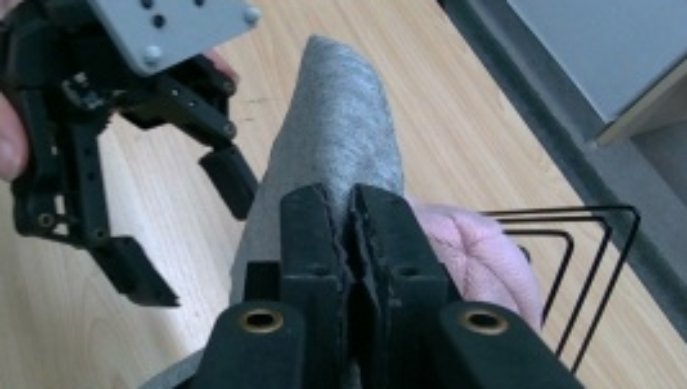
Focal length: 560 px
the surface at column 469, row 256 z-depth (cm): 25.6
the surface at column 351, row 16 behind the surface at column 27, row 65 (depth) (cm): 43.3
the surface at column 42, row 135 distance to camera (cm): 20.3
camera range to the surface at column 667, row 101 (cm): 153.2
